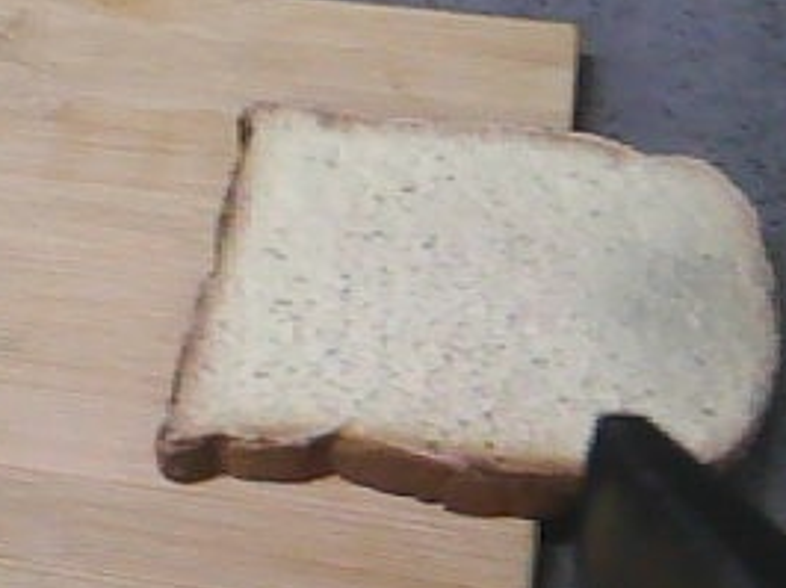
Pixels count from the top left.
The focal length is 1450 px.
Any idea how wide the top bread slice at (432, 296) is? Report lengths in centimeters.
13.6 centimeters

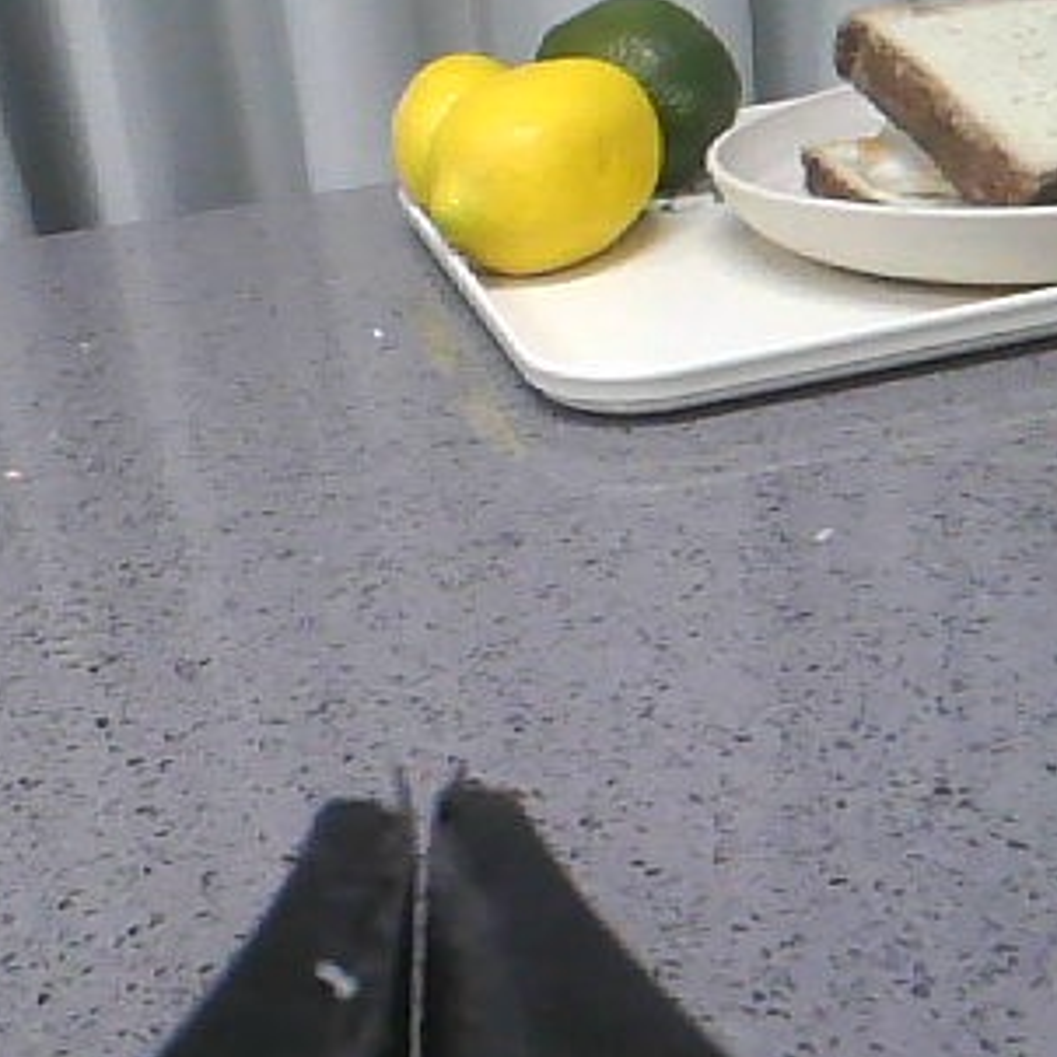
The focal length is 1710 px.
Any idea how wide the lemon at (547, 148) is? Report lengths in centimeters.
7.0 centimeters

